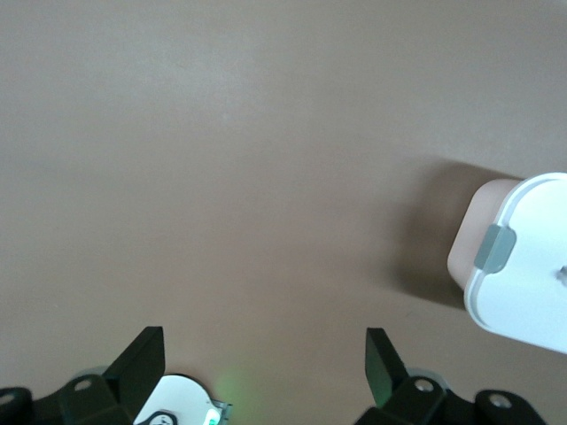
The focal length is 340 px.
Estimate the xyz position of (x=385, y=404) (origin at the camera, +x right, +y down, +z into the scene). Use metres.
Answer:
(0.027, 0.051, 0.093)

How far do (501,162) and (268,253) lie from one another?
43.7 cm

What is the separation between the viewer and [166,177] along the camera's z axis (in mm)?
611

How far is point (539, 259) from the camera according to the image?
46.3cm

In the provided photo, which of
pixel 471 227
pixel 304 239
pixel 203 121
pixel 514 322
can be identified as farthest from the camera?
pixel 304 239

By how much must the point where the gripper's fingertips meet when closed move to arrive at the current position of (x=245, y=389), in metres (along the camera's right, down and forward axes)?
(-0.074, 0.296, 0.544)

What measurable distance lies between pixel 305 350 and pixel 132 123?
0.532 meters

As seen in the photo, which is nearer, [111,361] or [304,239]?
[304,239]

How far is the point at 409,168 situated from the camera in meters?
0.592

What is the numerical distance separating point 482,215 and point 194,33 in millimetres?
541

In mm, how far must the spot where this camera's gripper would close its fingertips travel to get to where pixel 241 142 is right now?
473

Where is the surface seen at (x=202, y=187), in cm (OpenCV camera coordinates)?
(-15.0, -5.2, 61.3)

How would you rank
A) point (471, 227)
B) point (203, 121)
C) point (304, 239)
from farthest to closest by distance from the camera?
point (304, 239) → point (203, 121) → point (471, 227)

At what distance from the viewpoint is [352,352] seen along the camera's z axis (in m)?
0.680

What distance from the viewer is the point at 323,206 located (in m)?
0.613

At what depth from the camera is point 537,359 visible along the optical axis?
66.9 centimetres

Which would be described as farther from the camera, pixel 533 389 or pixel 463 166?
pixel 533 389

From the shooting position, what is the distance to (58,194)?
0.626 m

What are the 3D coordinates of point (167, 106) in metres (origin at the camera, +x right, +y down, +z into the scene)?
(-0.202, -0.187, 0.582)

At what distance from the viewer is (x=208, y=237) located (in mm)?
634

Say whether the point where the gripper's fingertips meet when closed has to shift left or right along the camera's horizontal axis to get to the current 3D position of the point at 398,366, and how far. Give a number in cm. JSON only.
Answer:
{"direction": "right", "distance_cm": 4.9}

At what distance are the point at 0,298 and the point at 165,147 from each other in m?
0.466

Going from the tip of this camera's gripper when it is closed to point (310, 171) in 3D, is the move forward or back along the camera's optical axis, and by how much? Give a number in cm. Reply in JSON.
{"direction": "forward", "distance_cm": 43.5}

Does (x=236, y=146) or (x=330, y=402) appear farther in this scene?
(x=330, y=402)

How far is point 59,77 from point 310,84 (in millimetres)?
425

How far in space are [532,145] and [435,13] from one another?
10.76 inches

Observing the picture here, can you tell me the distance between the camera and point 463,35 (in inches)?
21.29
